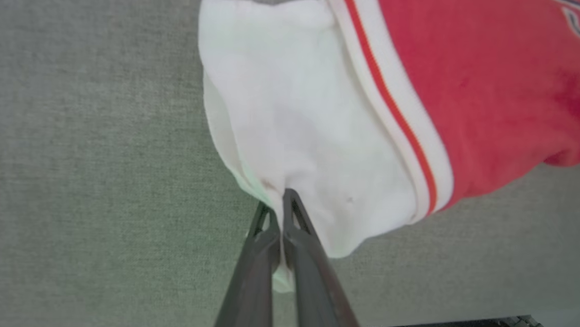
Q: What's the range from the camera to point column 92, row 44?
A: Somewhere near 0.10 m.
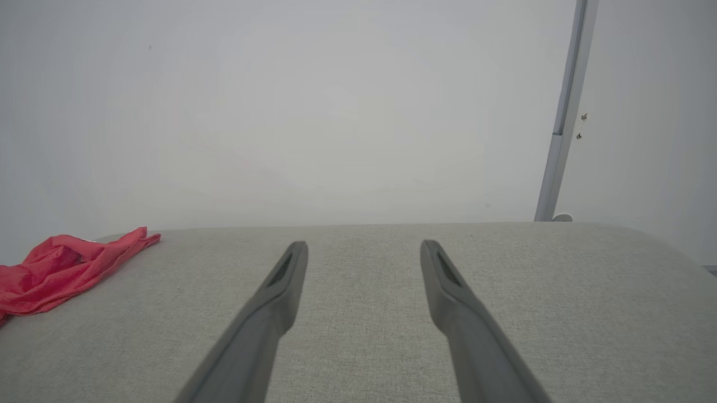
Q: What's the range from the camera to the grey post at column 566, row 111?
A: Somewhere near 0.57 m.
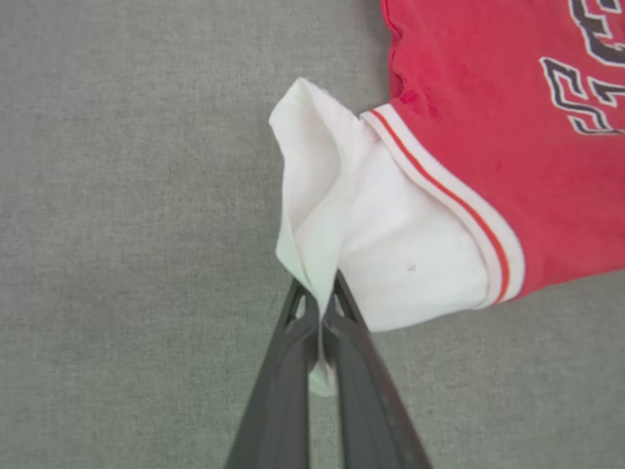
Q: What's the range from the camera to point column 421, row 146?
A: Somewhere near 0.15 m.
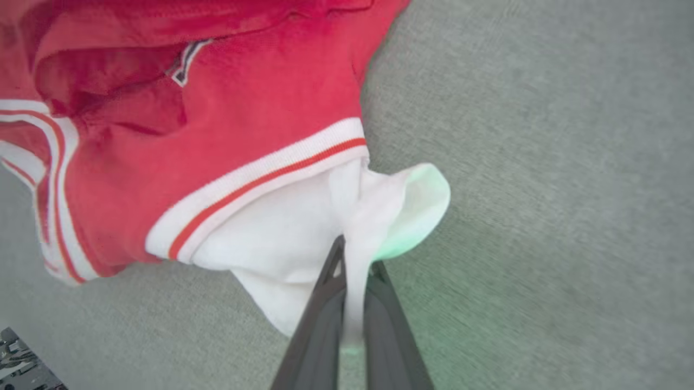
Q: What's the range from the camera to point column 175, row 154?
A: Somewhere near 0.13 m.
